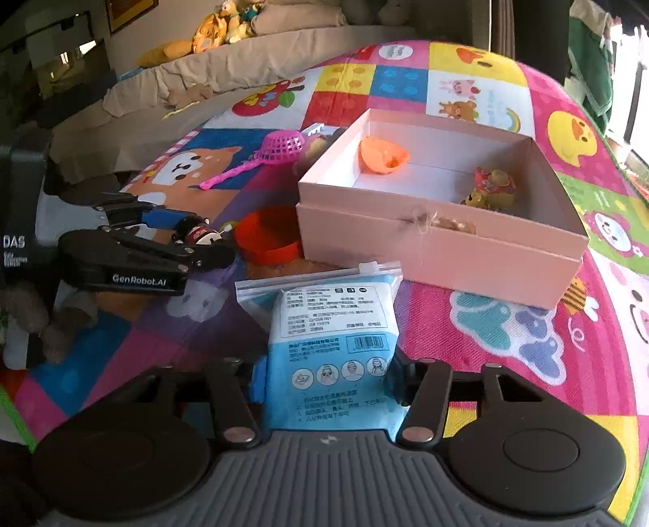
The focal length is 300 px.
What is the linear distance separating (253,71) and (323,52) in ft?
1.244

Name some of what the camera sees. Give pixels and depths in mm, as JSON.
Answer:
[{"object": "small yellow-and-red toy", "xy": [493, 189], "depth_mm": 266}, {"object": "pink cardboard box", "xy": [438, 243], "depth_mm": 180}]

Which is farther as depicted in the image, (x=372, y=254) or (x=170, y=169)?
(x=170, y=169)

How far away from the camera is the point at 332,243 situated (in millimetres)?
214

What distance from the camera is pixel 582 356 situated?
0.150 meters

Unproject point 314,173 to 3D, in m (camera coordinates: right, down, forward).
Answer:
(-0.009, -0.072, 0.208)

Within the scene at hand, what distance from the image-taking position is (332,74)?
47.6 cm

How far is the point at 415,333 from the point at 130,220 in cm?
25.2

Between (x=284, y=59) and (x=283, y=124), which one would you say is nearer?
(x=283, y=124)

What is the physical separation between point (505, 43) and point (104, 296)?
1.057 meters

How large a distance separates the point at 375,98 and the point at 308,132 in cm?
15.1

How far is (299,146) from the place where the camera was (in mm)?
367

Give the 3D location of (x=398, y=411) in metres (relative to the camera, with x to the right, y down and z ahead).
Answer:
(0.025, 0.049, 0.097)

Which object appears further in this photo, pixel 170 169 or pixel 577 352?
pixel 170 169

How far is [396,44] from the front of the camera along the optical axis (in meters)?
0.503

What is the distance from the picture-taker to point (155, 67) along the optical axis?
4.416 ft

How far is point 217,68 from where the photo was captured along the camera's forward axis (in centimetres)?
124.9

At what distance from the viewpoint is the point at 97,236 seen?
0.470 ft
